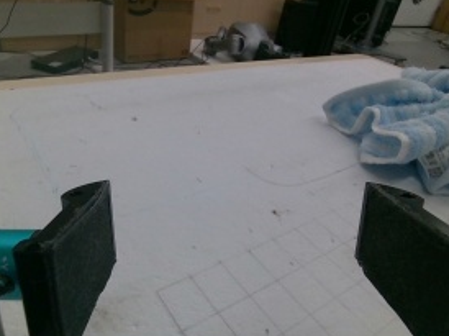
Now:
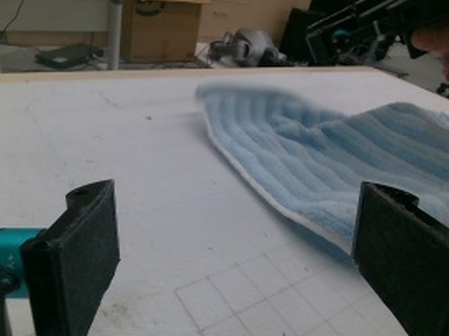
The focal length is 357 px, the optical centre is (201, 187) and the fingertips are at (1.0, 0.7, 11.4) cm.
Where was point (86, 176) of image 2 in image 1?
[69, 181]
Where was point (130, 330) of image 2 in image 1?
[110, 333]
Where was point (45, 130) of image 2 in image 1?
[29, 137]
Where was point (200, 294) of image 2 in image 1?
[183, 294]
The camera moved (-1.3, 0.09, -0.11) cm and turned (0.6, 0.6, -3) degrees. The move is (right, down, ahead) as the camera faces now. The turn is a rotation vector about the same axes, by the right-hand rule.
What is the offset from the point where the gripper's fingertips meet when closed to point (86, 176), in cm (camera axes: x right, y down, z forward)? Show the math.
Same point in image 1: (69, 181)
Lens distortion: small
With the camera's turn undone = (69, 181) rotated by (-0.6, -0.6, 3) degrees = (65, 178)
Disparity in x = 65 - 86 = -21 px
Pixels from centre = 65 - 201 = -136 px
Depth = (focal length * move right - pixels from centre * move ahead) / disparity = (357 * (-1.3) - (-136) * (-0.11)) / (-21) = (-464.1 - 14.96) / (-21) = -479.06 / (-21) = 22.8 cm
Right of the camera = (x - centre x) * depth / focal length = (86 - 201) * 22.8 / 357 = -7.3 cm
Down from the camera = (y - centre y) * depth / focal length = (176 - 187) * 22.8 / 357 = -0.7 cm
From the fingertips = (right, down, depth) - fingertips = (-7.3, -0.7, 22.8) - (1.0, 0.7, 11.4) = (-8.3, -1.4, 11.4) cm
Between the fingers? no
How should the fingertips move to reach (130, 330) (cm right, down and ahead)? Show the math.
Same point in image 1: (110, 333)
Lens distortion: small
With the camera's turn undone = (110, 333) rotated by (-0.6, -0.6, 3) degrees = (98, 333)
Disparity in x = 98 - 130 = -32 px
Pixels from centre = 98 - 201 = -103 px
Depth = (focal length * move right - pixels from centre * move ahead) / disparity = (357 * (-1.3) - (-103) * (-0.11)) / (-32) = (-464.1 - 11.33) / (-32) = -475.43 / (-32) = 14.9 cm
Right of the camera = (x - centre x) * depth / focal length = (130 - 201) * 14.9 / 357 = -3.0 cm
Down from the camera = (y - centre y) * depth / focal length = (330 - 187) * 14.9 / 357 = 6.0 cm
From the fingertips = (right, down, depth) - fingertips = (-3.0, 6.0, 14.9) - (1.0, 0.7, 11.4) = (-4.0, 5.3, 3.5) cm
Between the fingers? no
